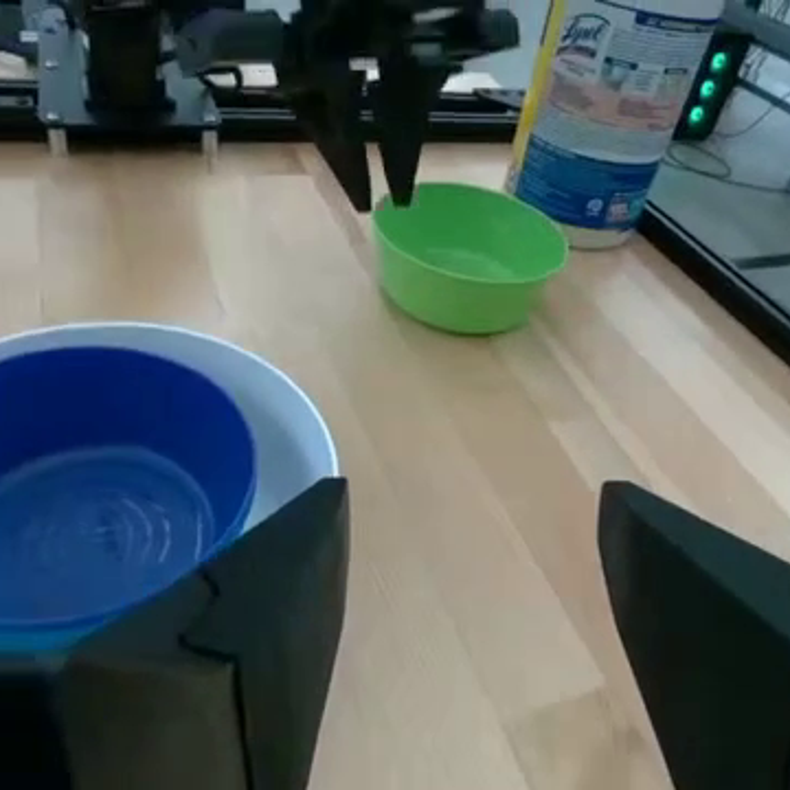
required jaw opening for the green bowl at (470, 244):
11.6 cm
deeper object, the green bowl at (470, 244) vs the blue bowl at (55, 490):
the green bowl
